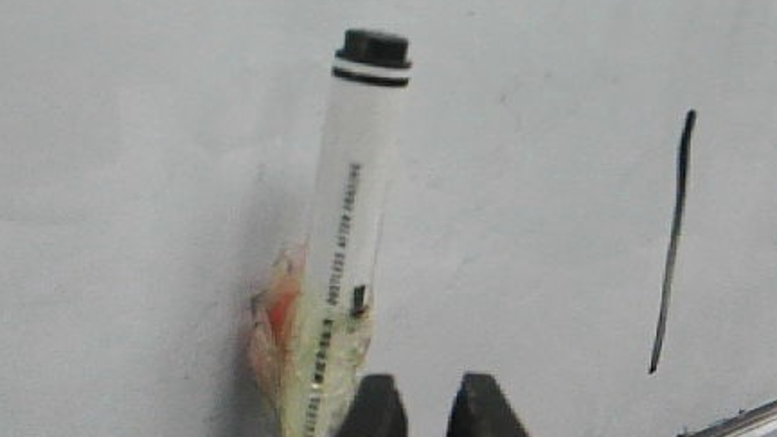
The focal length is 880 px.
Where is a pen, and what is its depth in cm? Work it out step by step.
Location: (342, 258)
Edges: (307, 252), (375, 263)
Size in pixels = sqrt((375 - 307)^2 + (263 - 252)^2) = 69 px
True size ≈ 1.4 cm
Depth = focal length * true size / size in pixels = 880 * 1.4 / 69 = 17.9 cm
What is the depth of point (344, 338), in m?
0.187
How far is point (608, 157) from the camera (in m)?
0.246
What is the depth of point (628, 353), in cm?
27.9
